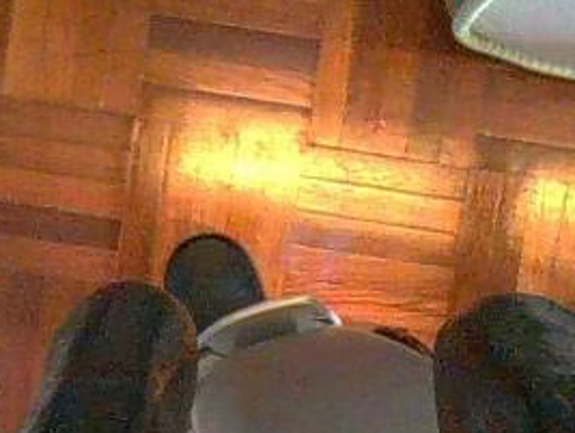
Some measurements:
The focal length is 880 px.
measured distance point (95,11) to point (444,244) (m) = 0.299
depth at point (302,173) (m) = 0.639
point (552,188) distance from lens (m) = 0.655
